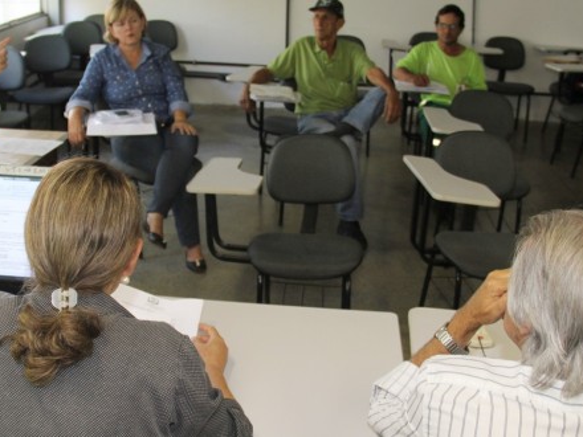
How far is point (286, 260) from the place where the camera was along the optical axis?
292 cm

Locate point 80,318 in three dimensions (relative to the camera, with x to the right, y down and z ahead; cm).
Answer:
(-31, 15, 107)

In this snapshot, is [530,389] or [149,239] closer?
[530,389]

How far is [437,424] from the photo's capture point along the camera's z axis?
1.29m

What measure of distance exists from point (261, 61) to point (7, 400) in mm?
6821

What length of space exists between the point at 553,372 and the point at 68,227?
811 mm

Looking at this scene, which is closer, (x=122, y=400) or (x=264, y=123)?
(x=122, y=400)

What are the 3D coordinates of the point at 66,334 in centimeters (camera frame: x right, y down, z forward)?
(-33, 17, 105)

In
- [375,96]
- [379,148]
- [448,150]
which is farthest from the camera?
[379,148]

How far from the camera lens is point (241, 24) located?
753 centimetres

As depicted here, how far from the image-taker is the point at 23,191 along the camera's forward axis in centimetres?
174

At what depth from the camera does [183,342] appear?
46.3 inches

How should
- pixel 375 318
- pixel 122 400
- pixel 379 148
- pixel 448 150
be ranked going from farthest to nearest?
1. pixel 379 148
2. pixel 448 150
3. pixel 375 318
4. pixel 122 400

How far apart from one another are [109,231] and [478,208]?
4.16 meters

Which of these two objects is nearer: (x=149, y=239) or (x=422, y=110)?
(x=149, y=239)

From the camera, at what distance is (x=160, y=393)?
3.65 ft

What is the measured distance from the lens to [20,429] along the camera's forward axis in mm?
1083

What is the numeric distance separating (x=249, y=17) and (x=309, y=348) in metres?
6.18

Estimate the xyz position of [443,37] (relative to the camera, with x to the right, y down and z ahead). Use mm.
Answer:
(1031, -1235, 5119)

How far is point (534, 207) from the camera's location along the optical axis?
5.18 metres

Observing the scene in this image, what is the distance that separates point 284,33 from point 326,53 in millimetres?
3090

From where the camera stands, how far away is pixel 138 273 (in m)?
3.83

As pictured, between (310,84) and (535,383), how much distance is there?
3.58 metres
